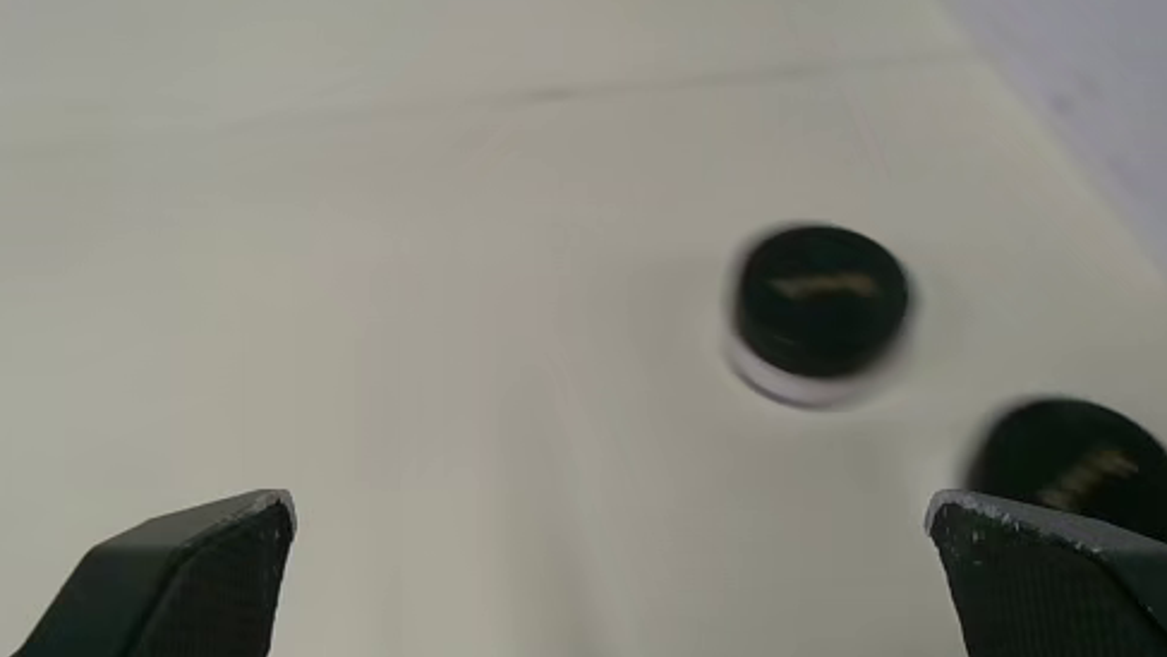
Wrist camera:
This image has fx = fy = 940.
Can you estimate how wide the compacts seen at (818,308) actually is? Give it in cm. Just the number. 4.8
